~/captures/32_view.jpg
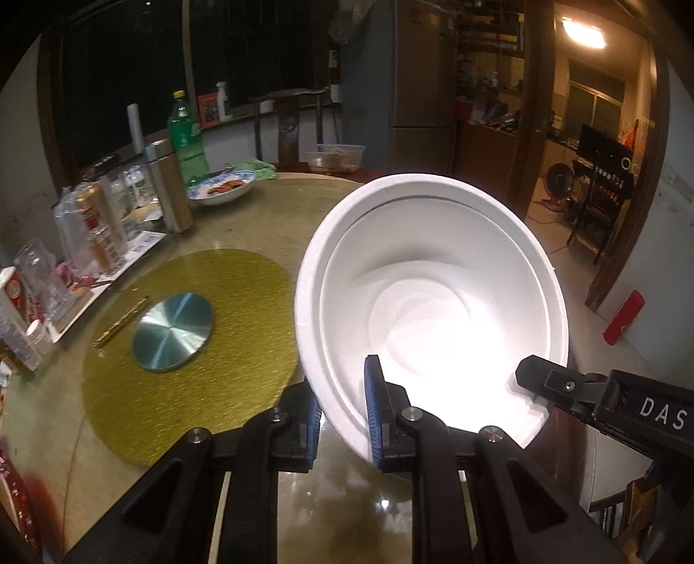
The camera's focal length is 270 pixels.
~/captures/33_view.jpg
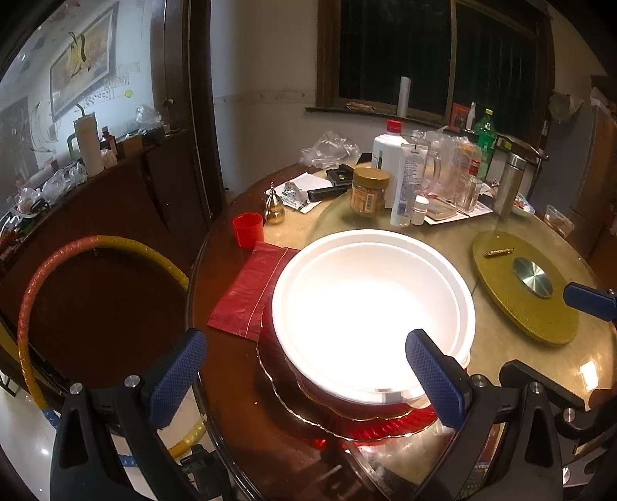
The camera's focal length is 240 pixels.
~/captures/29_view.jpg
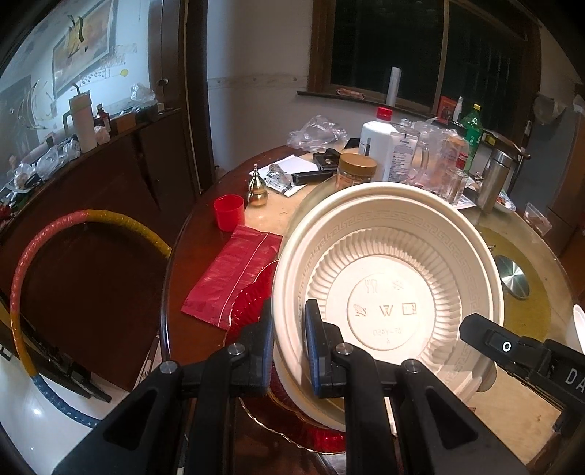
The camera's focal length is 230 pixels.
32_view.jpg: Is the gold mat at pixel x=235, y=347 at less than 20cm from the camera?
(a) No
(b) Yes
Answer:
a
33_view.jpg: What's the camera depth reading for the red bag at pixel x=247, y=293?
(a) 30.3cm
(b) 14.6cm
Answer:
a
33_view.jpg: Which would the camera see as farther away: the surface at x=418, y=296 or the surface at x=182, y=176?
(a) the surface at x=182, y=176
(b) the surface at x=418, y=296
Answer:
a
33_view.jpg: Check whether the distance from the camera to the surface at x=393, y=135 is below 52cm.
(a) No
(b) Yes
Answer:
b
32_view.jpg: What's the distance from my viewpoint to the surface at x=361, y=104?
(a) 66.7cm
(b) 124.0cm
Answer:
b
